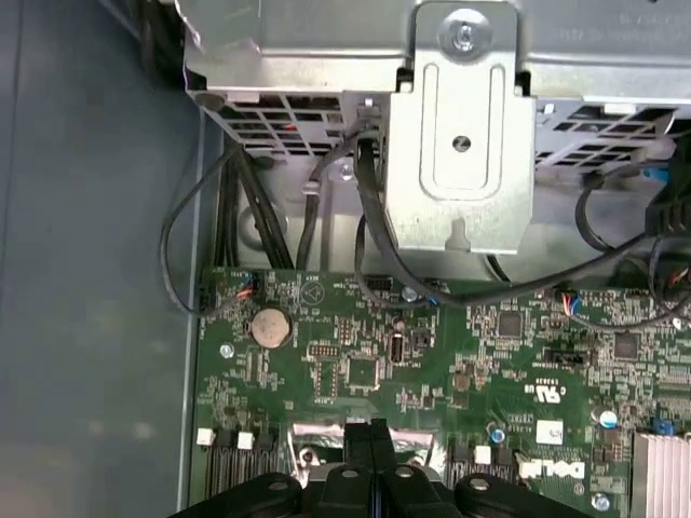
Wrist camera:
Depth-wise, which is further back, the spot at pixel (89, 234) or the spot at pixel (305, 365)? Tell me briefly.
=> the spot at pixel (305, 365)
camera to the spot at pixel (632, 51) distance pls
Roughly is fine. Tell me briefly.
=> Roughly 14 centimeters.
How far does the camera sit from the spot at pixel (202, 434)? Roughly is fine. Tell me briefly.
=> Its depth is about 21 centimeters.
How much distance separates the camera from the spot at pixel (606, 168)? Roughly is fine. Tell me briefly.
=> 22 centimeters from the camera.
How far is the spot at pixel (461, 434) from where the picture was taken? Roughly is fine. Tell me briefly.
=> I'd say 22 centimeters.
